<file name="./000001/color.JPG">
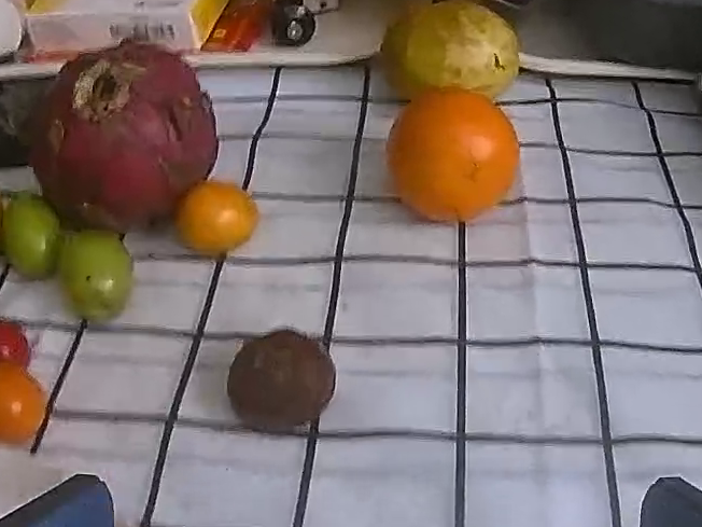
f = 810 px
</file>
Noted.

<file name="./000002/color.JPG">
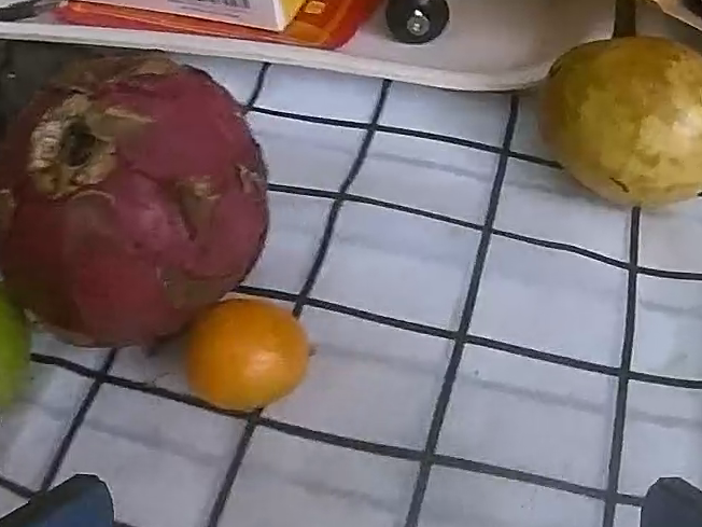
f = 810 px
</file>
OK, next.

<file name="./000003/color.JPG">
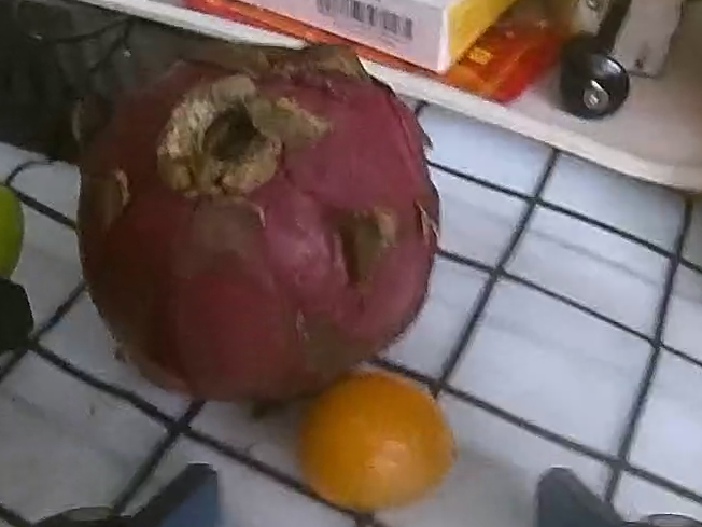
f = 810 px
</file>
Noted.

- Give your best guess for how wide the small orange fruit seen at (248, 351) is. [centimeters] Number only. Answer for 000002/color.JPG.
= 3.2
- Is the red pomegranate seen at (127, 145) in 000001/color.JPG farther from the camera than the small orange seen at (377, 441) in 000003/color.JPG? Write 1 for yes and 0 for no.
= 1
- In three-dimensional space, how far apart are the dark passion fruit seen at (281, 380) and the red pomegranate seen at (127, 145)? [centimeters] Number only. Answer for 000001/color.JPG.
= 10.9
